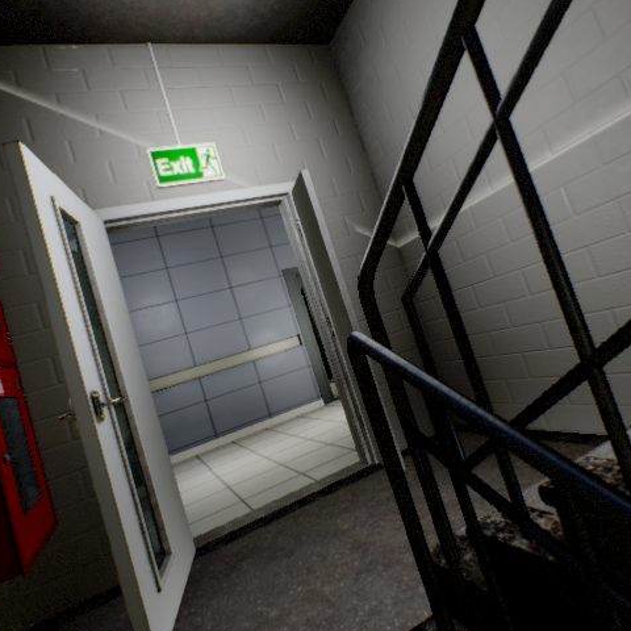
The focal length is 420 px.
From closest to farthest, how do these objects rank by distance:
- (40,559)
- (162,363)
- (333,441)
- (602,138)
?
(602,138), (40,559), (333,441), (162,363)

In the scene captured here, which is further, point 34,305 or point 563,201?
point 34,305

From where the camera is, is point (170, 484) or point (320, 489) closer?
point (170, 484)

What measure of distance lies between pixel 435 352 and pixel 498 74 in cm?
195

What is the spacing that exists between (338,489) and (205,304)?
393 cm

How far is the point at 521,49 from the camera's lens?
7.29ft

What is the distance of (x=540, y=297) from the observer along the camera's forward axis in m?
2.50

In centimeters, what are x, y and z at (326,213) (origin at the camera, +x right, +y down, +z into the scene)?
(8, -79, 329)

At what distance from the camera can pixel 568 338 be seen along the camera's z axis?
2.42 m

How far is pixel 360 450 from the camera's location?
123 inches

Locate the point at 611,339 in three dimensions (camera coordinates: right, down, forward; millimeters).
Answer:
(512, 42, 755)

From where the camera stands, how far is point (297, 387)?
6359mm

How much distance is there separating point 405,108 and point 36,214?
250 cm

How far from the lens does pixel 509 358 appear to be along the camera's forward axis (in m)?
2.81

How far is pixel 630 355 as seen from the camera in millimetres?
2157

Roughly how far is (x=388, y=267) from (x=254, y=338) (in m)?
3.27

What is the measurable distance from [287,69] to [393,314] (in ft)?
7.12

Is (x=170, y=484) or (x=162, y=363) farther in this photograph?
(x=162, y=363)

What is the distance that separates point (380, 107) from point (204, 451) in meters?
4.66

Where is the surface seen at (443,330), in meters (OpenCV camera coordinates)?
(0.98, 0.12, 3.28)

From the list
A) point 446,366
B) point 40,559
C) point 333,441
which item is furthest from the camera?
point 333,441

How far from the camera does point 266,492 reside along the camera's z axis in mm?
3152

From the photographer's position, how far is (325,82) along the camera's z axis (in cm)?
352
